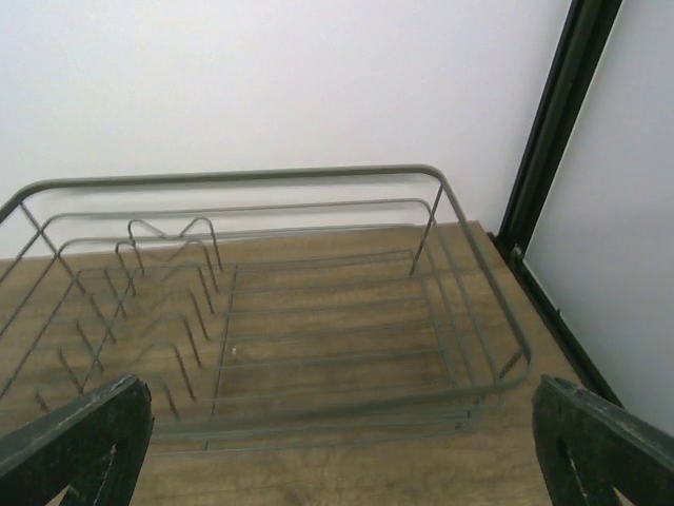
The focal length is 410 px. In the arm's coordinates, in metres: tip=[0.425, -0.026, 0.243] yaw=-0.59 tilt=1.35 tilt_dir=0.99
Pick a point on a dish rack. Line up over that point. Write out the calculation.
Dish rack: at (263, 176)
Going straight down, the gripper lands: below the image
Error right in the image: about -0.084 m
Error up in the image: about 0.334 m
Image right, in the arm's axes = (cos(yaw), sin(yaw)) = (cos(-0.59), sin(-0.59)) = (0.831, -0.556)
Image up, in the arm's axes = (-sin(yaw), cos(yaw)) = (0.556, 0.831)
Move = error right * image right + error up * image up = -0.084 * (0.831, -0.556) + 0.334 * (0.556, 0.831) = (0.116, 0.324) m
New position = tip + move = (0.425, -0.026) + (0.116, 0.324) = (0.541, 0.298) m
Length of the move = sqrt(0.116^2 + 0.324^2) = 0.344 m
Lined up before the move (within 0.02 m)? 0.344 >= 0.02, so no
